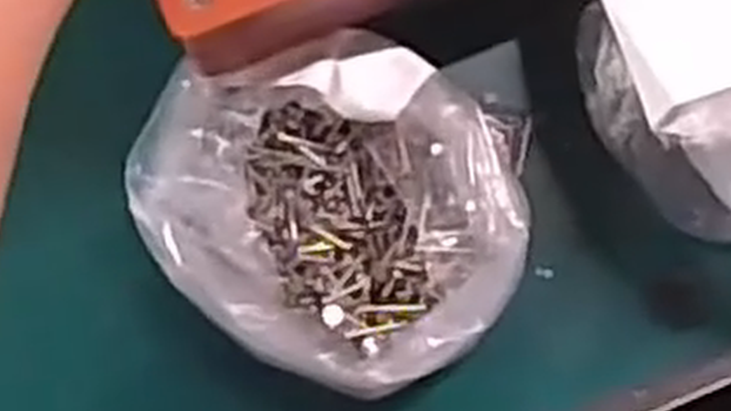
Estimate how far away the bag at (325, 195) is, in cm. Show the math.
Opposite edges: (128, 210), (530, 210)
Actual span ≈ 12.1 cm
Span in pixels = 530 − 128 = 402 px
Focal length ≈ 1270 px
Distance = focal length × actual span ÷ span in pixels = 1270 × 12.1 ÷ 402 = 38.2 cm
